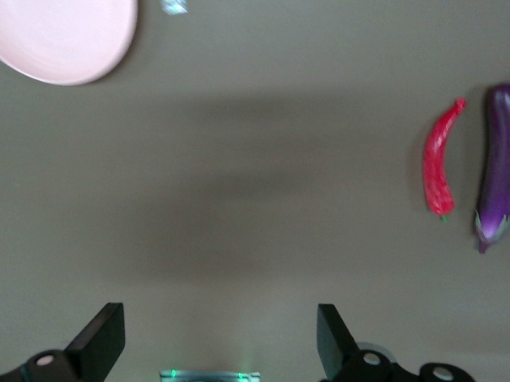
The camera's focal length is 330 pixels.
**Question:** In a selfie-style mirrored version of this photo, is the red chili pepper located at (439, 198) on the right side?
**Answer:** no

**Question:** With the gripper at the image centre, which of its sides is less likely to bump the red chili pepper located at (439, 198), left or right?
**Answer:** left

